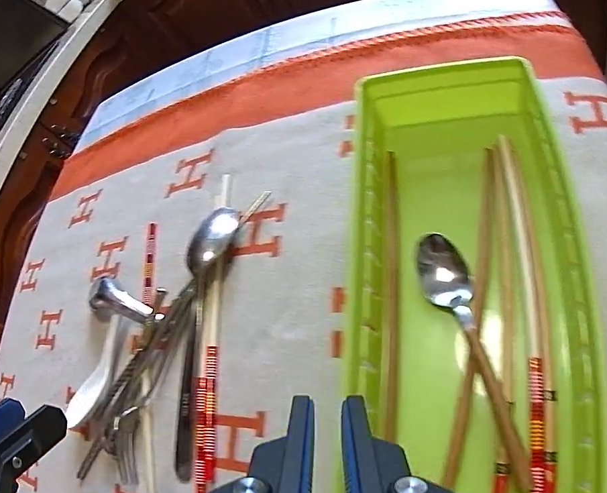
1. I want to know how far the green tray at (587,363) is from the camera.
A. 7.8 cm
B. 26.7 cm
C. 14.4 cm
C. 14.4 cm
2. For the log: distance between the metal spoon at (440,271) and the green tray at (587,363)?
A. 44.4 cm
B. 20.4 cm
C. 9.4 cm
C. 9.4 cm
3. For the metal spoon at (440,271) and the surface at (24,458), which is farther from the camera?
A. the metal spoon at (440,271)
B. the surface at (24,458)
A. the metal spoon at (440,271)
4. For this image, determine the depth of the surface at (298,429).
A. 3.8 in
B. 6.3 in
A. 3.8 in
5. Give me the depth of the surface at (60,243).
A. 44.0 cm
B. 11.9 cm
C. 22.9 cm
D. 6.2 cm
A. 44.0 cm
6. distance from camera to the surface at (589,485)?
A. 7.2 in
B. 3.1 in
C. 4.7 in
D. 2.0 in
C. 4.7 in
